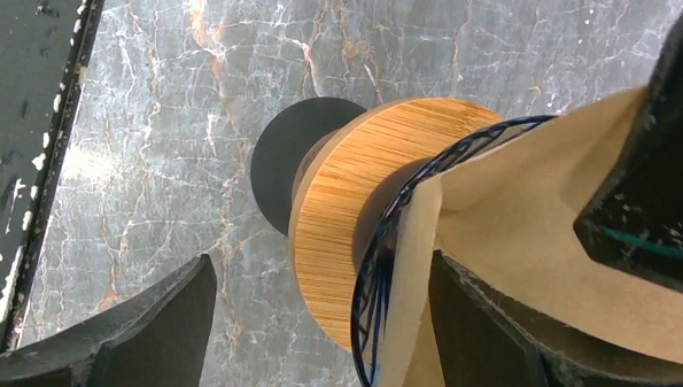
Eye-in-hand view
In the comparison between the point at [410, 57] and the point at [313, 170], the closer to the camera is the point at [313, 170].
Along the camera's viewing axis, the point at [93, 231] is 27.7 cm out.
The estimated distance from the point at [38, 97] to the point at [501, 339] is 26.2 cm.
